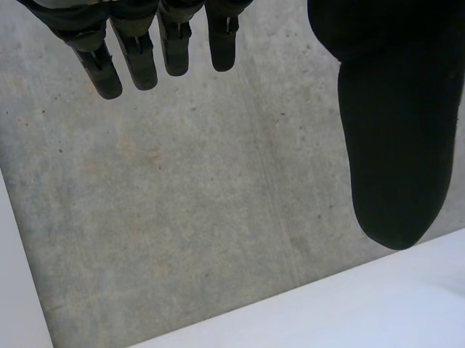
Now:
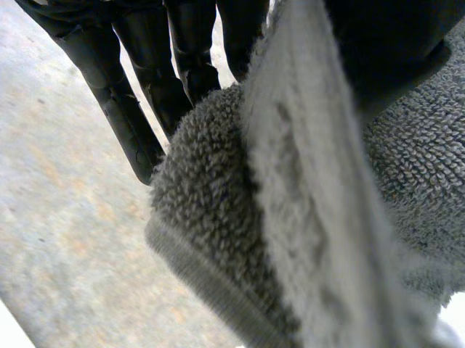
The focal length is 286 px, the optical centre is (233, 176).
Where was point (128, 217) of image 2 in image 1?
[147, 161]
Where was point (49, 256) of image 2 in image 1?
[62, 168]
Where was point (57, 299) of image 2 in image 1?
[55, 211]
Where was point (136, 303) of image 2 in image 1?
[125, 244]
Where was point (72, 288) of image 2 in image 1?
[72, 207]
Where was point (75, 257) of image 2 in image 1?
[85, 179]
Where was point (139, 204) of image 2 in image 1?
[162, 152]
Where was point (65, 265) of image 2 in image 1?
[73, 183]
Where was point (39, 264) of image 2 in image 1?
[51, 173]
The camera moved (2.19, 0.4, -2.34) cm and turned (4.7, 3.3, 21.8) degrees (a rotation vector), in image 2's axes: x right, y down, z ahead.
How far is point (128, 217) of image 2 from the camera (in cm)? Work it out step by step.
In image 1: (147, 161)
Lens distortion: small
With the camera's turn undone = (147, 161) rotated by (-4.7, -3.3, -21.8) degrees = (134, 221)
Disparity in x = 134 - 128 = 6 px, too small to triangulate
Depth ~ 66.1 cm
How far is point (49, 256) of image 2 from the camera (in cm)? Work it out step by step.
In image 1: (62, 168)
Lens distortion: small
With the camera's turn undone = (62, 168) rotated by (-4.7, -3.3, -21.8) degrees = (52, 261)
Disparity in y = 261 - 256 = 5 px, too small to triangulate
Depth ~ 62.0 cm
